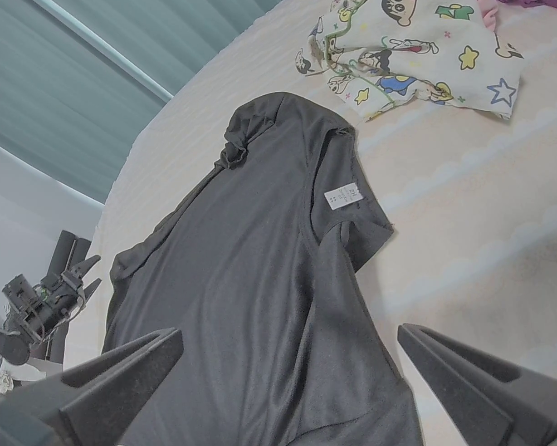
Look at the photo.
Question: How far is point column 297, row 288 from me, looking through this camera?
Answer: around 20.5 centimetres

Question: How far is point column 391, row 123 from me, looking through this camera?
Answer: around 22.0 centimetres

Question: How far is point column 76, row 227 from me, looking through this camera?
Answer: around 194.2 centimetres

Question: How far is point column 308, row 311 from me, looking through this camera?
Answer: around 19.2 centimetres

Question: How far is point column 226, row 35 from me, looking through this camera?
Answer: around 117.1 centimetres

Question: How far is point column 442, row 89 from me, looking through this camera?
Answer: around 17.4 centimetres

